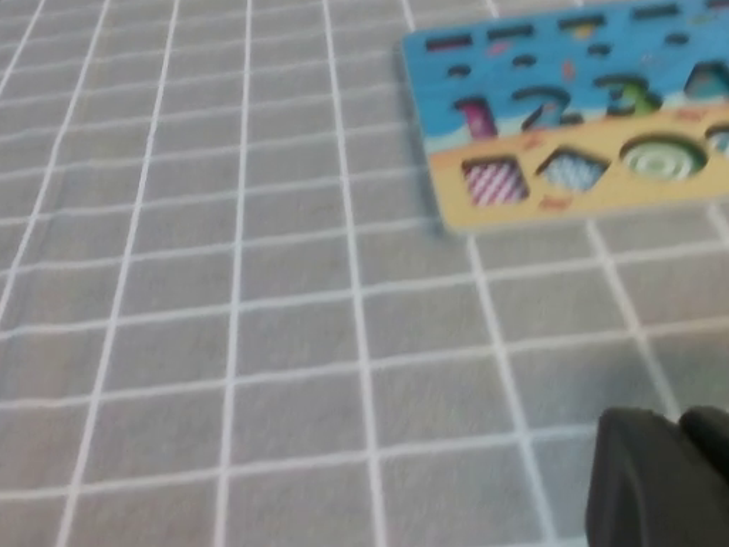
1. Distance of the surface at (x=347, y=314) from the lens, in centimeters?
33.3
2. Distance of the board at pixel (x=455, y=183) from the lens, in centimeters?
38.5
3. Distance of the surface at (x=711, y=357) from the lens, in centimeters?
30.0
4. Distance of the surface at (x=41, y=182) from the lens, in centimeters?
43.2
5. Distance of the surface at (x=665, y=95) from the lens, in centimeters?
42.4
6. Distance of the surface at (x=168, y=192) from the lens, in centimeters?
41.3
